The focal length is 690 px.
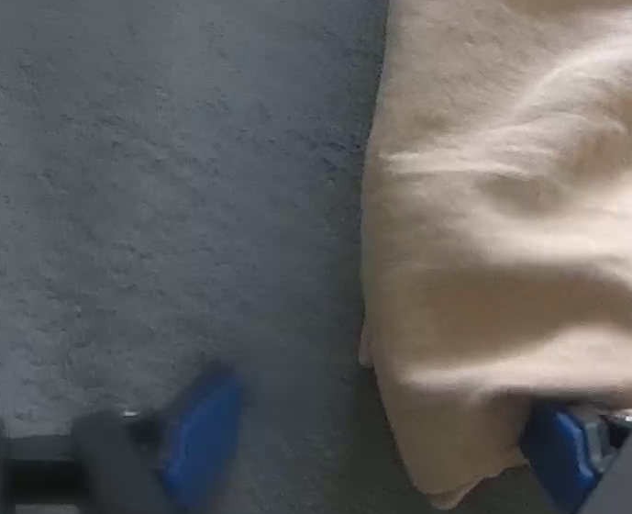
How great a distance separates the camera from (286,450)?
14.1cm

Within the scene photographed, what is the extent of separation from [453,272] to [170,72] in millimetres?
93

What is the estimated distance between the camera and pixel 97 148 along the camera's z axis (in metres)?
0.157

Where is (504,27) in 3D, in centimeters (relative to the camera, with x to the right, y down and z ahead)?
(4.6, -5.6, 15.7)

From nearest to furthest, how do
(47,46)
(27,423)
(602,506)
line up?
(602,506), (27,423), (47,46)

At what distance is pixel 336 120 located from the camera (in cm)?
18.0

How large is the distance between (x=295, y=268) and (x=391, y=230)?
1.32 inches

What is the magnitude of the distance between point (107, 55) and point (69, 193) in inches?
1.65

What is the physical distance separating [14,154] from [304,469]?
0.098 meters

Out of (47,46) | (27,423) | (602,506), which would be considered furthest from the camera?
(47,46)

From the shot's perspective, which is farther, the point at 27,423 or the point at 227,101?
the point at 227,101

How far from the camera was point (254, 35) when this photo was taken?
185mm

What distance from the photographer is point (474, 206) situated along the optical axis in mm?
132

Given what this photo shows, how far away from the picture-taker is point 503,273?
12.7 centimetres

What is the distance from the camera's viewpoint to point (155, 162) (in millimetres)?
160

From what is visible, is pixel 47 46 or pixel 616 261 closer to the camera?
pixel 616 261

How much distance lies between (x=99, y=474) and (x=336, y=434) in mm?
73

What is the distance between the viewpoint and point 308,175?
0.558 ft

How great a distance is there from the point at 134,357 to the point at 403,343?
0.184ft

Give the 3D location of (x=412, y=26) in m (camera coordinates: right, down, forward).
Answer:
(0.022, -0.054, 0.153)

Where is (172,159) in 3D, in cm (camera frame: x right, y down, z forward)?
(-3.5, -2.3, 16.2)

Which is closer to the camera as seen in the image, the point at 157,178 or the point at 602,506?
the point at 602,506

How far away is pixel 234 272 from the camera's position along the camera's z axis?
0.506 feet
